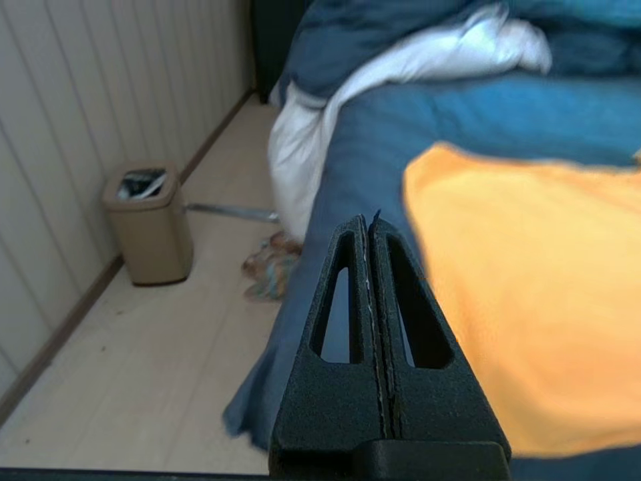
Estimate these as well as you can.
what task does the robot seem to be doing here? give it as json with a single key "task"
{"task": "handling or folding an orange cloth on a bed"}

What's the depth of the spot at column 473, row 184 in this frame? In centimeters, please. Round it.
58

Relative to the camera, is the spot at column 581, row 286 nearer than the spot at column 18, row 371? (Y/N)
Y

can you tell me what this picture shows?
a black gripper is held over a bed with blue bedding and an orange cloth on it, with a tan trash bin on the floor by a panelled wall.

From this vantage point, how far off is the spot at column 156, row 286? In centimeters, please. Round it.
116

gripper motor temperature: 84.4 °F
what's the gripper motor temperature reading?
the gripper motor temperature reads 84.4 °F.

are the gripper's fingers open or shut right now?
the gripper's fingers look shut, with their tips together.

